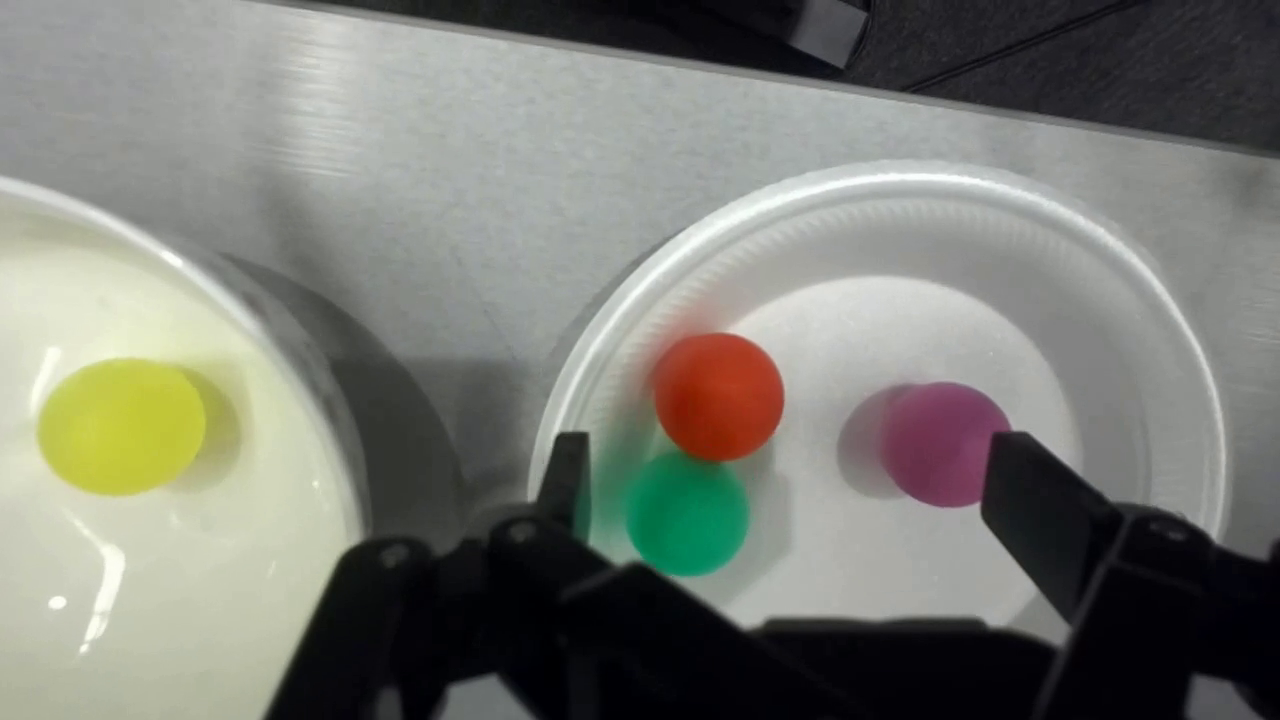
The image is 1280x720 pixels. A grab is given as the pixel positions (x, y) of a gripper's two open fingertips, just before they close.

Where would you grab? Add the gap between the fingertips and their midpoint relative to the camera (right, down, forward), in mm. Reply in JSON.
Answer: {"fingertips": [[570, 455], [806, 391]], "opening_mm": 84, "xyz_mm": [16, 21, 251]}

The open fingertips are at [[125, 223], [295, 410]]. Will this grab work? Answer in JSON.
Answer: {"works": false, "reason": "misses"}

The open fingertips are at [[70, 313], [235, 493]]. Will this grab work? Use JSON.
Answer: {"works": true}

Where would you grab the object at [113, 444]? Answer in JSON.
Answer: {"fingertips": [[84, 326], [211, 492]]}

